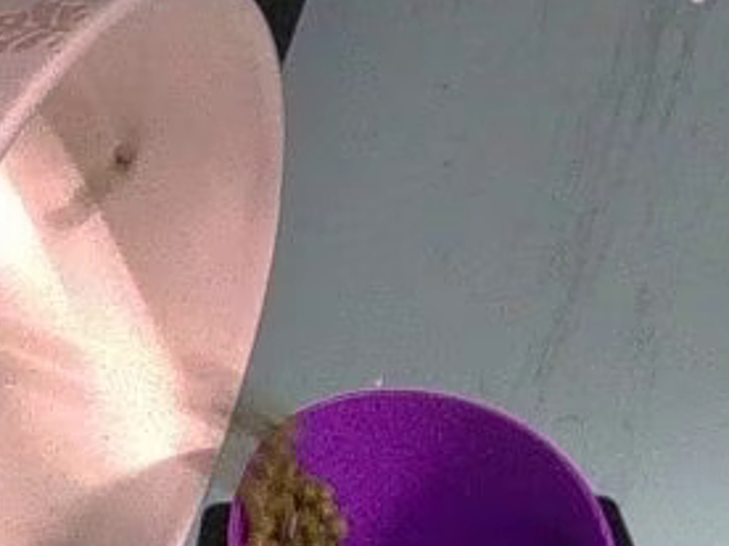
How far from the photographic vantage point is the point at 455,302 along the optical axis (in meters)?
0.72

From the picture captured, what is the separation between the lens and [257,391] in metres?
0.73

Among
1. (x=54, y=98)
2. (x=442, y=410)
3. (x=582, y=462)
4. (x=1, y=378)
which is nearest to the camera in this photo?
(x=442, y=410)

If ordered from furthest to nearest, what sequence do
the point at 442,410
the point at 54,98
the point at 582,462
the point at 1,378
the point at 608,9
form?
the point at 608,9, the point at 582,462, the point at 1,378, the point at 54,98, the point at 442,410

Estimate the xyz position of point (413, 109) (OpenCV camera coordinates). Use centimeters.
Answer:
(3.5, -11.9, 74.9)

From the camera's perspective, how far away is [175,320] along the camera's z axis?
0.22 meters

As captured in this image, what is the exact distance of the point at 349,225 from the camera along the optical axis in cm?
74.2

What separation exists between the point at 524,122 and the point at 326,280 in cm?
18.0

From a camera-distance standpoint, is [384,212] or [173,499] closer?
[173,499]

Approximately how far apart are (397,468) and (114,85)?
85mm

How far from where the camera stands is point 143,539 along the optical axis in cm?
21.5

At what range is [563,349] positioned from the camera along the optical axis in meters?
0.71

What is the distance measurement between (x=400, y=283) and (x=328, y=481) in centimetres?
56.6

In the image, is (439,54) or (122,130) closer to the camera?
(122,130)

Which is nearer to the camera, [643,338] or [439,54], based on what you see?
[643,338]

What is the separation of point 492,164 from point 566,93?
0.243 feet

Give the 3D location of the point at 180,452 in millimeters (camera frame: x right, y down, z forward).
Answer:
(-39, 37, 222)

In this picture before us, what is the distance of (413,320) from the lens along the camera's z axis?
72.5 centimetres

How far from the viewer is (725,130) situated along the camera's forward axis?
2.362 ft

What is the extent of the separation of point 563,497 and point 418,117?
61.0cm

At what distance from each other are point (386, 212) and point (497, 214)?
0.08 metres

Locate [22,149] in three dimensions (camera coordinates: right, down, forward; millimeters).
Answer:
(-68, -25, 204)

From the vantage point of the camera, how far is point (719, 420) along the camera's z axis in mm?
691
